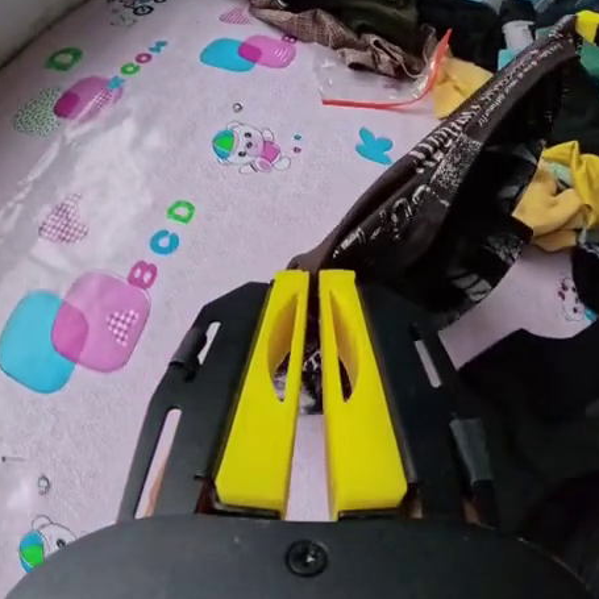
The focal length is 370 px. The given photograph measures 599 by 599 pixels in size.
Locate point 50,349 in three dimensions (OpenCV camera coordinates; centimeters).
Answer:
(-32.8, 7.0, 42.5)

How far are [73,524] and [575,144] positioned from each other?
40.35 inches

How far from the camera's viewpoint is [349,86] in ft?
2.333

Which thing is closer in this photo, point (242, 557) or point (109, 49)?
point (242, 557)

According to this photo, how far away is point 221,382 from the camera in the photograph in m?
0.084

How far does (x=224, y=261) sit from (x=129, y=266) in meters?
0.135

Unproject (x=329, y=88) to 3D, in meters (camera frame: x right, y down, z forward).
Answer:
(0.064, -0.438, 0.697)

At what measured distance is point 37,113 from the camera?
1.776 feet

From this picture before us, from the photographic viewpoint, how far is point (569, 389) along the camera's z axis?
20.46 inches

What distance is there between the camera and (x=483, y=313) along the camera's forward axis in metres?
0.579

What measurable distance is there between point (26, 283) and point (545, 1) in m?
1.435

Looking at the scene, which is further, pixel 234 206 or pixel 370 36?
pixel 370 36

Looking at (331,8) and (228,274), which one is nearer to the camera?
(228,274)

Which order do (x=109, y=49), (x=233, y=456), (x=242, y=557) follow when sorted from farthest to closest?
(x=109, y=49), (x=233, y=456), (x=242, y=557)

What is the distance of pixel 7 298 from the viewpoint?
431 mm

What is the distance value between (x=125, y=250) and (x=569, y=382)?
0.740 metres

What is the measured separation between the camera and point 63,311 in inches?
17.54

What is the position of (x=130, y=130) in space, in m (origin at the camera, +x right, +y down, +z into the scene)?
(-0.295, -0.290, 0.566)

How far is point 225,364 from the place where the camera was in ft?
0.288

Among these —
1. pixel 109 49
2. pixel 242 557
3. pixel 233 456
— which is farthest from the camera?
pixel 109 49

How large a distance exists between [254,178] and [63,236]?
12.30 inches

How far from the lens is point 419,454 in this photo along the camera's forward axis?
0.228 feet

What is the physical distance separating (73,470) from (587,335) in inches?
35.13
